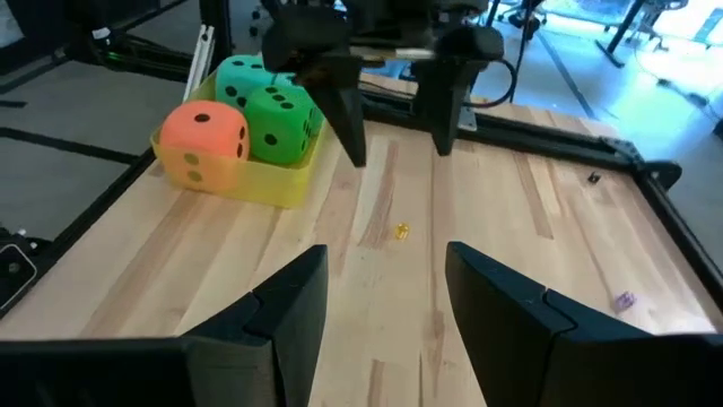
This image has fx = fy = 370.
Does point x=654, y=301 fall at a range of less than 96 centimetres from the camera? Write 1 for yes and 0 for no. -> 1
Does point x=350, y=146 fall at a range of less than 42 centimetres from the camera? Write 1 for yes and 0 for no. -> 1
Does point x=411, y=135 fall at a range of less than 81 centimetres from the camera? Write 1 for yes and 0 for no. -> 1
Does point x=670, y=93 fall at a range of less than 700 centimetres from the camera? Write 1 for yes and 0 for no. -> 1
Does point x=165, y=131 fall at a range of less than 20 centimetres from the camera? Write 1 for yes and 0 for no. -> 0
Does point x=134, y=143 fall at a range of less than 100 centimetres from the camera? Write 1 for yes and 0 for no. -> 0
